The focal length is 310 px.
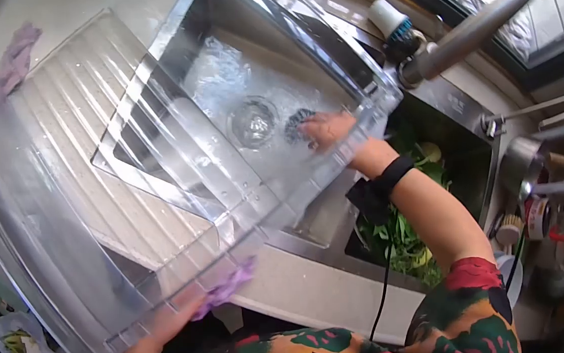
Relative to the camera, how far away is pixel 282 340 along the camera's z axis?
1.116 feet

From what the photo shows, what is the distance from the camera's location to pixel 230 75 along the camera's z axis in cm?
61.4

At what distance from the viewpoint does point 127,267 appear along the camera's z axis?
0.400 metres

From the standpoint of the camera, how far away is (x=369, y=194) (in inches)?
16.37

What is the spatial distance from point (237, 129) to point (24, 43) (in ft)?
1.472

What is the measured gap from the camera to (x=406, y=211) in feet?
1.259

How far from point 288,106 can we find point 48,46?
48.0cm

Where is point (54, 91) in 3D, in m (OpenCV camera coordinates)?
(-0.366, -0.129, 0.388)

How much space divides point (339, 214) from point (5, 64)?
0.658 metres

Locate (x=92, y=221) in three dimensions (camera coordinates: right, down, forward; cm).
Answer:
(-27.5, 7.6, 39.5)

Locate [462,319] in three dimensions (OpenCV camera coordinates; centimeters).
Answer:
(17.9, 14.0, 23.5)

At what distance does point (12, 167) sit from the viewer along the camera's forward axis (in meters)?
0.359

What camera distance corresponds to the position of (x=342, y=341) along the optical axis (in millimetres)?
312

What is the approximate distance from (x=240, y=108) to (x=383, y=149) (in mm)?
315

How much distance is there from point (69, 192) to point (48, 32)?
297 mm

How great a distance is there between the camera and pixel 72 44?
39.8cm

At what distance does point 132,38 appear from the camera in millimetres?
425
